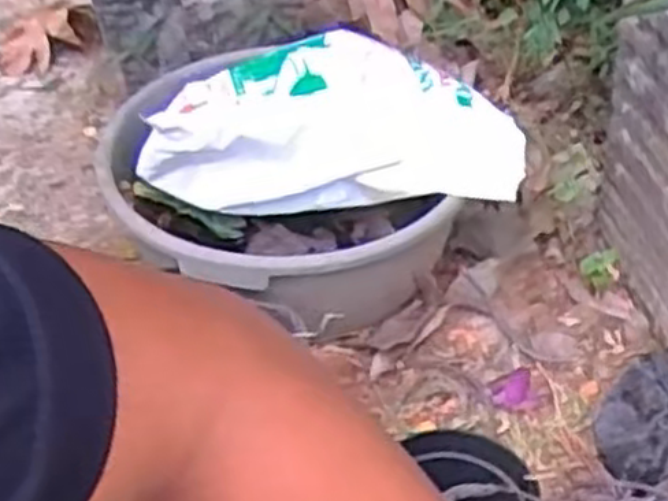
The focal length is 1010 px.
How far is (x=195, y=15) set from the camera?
1.332 m

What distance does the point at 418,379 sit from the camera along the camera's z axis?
39.24 inches

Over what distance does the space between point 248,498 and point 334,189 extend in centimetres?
76.0

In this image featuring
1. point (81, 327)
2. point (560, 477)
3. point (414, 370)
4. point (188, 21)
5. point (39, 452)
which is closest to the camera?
point (39, 452)

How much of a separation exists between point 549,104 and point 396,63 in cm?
37.2

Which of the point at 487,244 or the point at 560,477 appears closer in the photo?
the point at 560,477

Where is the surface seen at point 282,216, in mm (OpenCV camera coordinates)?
(-55, -36, 1099)

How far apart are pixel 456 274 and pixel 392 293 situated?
0.152m

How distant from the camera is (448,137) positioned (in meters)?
1.048

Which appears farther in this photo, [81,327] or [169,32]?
[169,32]

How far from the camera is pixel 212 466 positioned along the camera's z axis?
0.296 m

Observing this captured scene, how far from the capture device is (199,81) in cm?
117.6

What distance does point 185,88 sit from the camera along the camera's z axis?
3.813 feet

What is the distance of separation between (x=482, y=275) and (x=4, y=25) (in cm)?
105.6

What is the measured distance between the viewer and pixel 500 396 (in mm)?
988

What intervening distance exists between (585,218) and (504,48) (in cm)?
40.4

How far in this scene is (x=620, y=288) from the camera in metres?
1.111

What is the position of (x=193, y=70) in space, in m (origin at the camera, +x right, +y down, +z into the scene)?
(-0.164, -0.211, 1.194)

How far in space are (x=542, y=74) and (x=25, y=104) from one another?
758 mm

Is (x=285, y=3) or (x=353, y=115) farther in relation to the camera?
(x=285, y=3)

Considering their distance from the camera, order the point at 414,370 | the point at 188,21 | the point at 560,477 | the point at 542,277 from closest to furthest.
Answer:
the point at 560,477, the point at 414,370, the point at 542,277, the point at 188,21

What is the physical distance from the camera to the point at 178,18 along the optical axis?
4.413ft

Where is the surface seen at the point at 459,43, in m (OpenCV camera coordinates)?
(0.189, -0.313, 1.519)
